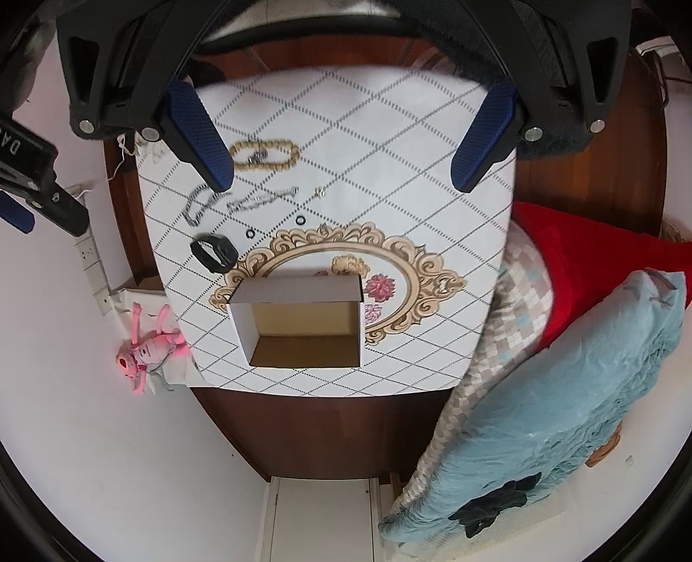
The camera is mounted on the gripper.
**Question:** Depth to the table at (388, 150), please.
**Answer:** approx. 30.1 centimetres

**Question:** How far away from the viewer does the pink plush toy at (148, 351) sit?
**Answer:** approx. 69.3 centimetres

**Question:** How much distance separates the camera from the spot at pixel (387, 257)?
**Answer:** approx. 36.5 centimetres

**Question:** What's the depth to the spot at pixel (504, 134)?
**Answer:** approx. 6.6 centimetres

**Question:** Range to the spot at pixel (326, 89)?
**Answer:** approx. 26.7 centimetres

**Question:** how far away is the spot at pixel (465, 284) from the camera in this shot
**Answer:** approx. 38.4 centimetres

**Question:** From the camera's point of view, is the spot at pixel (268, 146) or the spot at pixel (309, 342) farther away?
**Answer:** the spot at pixel (309, 342)

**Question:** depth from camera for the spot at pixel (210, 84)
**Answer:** approx. 26.2 centimetres

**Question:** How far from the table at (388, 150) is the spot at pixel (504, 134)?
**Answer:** approx. 25.7 centimetres

